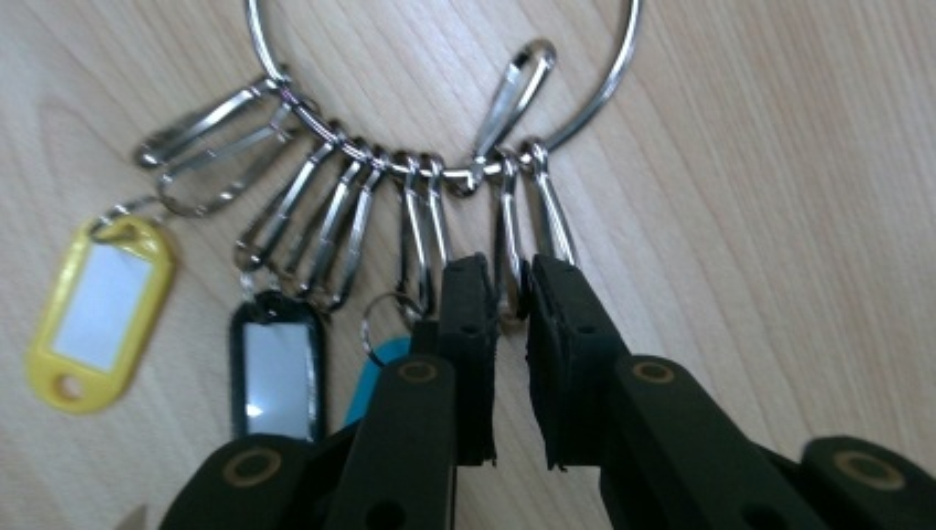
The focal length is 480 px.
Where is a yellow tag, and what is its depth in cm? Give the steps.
Pixel: (100, 299)
Endpoints: (60, 410), (139, 218)
Size in the image = sqrt((139 - 60)^2 + (410 - 218)^2) = 208 px
Real size ≈ 4.7 cm
Distance from the camera = focal length * real size / size in the image = 480 * 4.7 / 208 = 10.8 cm
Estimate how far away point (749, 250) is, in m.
0.121
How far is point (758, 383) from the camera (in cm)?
12.6
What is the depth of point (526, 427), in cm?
12.1
